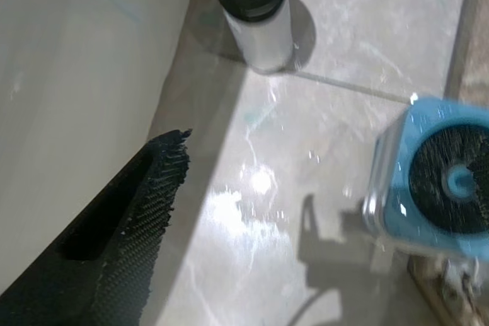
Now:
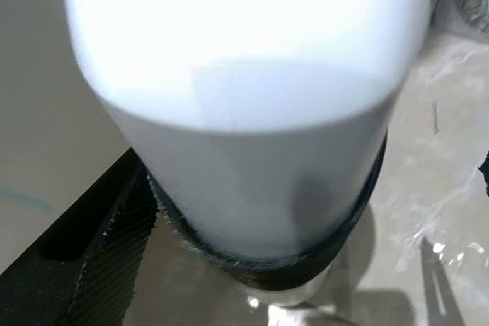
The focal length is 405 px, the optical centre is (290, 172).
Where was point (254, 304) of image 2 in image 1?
[251, 74]
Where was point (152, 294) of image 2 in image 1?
[195, 77]
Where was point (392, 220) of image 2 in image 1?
[324, 16]
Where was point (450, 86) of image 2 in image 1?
out of view
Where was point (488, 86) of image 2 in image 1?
out of view
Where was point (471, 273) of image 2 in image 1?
[369, 39]
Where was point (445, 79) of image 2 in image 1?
out of view
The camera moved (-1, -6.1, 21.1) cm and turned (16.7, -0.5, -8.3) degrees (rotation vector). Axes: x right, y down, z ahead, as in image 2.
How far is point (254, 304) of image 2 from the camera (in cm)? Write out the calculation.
Same point in image 1: (251, 74)
Lens distortion: small
Without the rotation = (251, 74) rotated by (-16.7, 0.5, 8.3) degrees = (261, 189)
Parallax in y = 189 − 304 = -115 px
Pixels from centre = 189 − 172 = 17 px
Depth = (focal length × move down − pixels from centre × move ahead) / parallax = (405 × (-6.1) − 17 × 21.1) / (-115) = (-2470.5 − 358.7) / (-115) = -2829.2 / (-115) = 24.6 cm
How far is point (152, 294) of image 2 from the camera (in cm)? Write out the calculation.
Same point in image 1: (195, 77)
Lens distortion: small
Without the rotation = (195, 77) rotated by (-16.7, 0.5, 8.3) degrees = (207, 184)
Parallax in y = 184 − 294 = -110 px
Pixels from centre = 184 − 172 = 12 px
Depth = (focal length × move down − pixels from centre × move ahead) / parallax = (405 × (-6.1) − 12 × 21.1) / (-110) = (-2470.5 − 253.2) / (-110) = -2723.7 / (-110) = 24.8 cm
